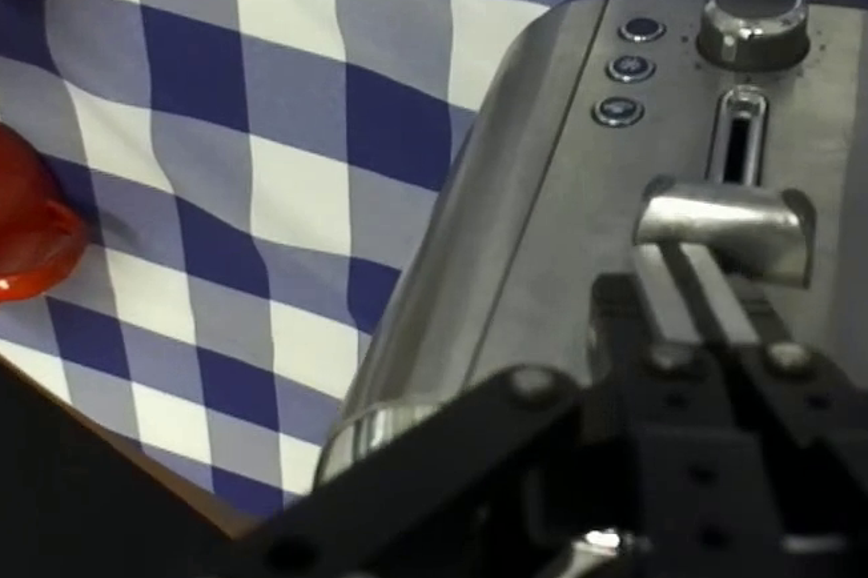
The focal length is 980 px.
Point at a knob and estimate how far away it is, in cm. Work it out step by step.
Pixel: (755, 39)
Edges: (702, 24), (806, 24)
Apparent size = 806 − 702 = 104 px
Real size ≈ 2.5 cm
Depth = focal length × real size / apparent size = 980 × 2.5 / 104 = 23.6 cm
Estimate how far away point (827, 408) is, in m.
0.118
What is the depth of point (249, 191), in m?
0.394
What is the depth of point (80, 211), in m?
0.431
